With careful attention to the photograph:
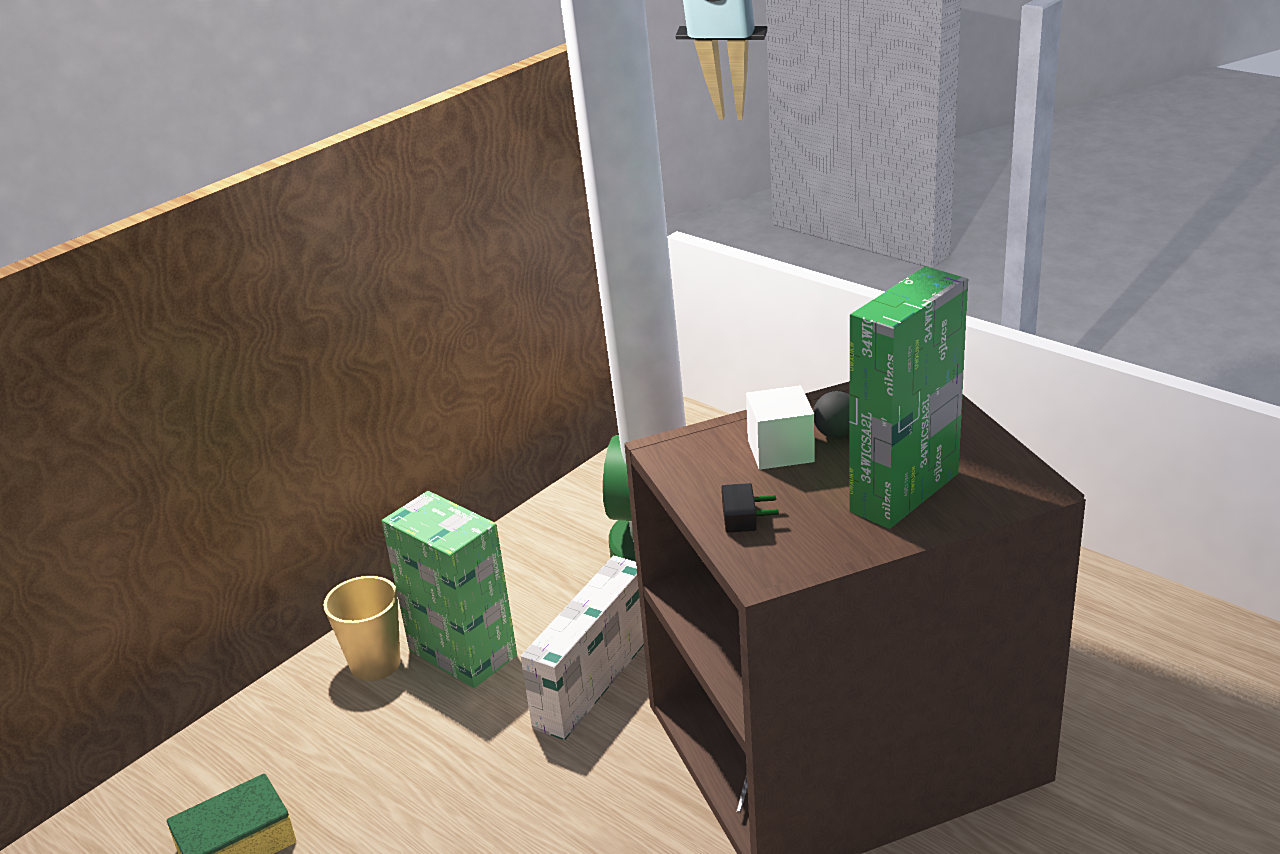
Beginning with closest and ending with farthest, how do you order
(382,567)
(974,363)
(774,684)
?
(774,684), (974,363), (382,567)

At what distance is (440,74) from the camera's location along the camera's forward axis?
390.0 cm

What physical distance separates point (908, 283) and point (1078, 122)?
411.1 cm

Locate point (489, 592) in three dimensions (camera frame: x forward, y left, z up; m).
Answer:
(1.395, 0.147, -0.162)

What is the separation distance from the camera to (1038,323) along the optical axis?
12.074ft

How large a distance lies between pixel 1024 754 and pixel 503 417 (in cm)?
76.6

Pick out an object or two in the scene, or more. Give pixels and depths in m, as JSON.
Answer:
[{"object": "sponge", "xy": [235, 822], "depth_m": 1.241}, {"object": "plug", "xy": [742, 507], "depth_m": 1.092}]

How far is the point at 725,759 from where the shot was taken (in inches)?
51.07

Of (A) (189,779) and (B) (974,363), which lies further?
(B) (974,363)

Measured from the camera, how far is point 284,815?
124.6 cm

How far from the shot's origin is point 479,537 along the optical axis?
4.457 ft

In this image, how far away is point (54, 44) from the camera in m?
3.43

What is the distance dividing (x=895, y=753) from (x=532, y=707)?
362mm

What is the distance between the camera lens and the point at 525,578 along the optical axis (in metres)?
1.57

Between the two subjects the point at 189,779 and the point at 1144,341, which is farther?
the point at 1144,341

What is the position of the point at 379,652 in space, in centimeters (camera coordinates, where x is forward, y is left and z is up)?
(142.3, 26.0, -22.5)

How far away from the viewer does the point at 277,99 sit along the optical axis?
3733mm

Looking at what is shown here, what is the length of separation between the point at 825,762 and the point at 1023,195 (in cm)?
203.8
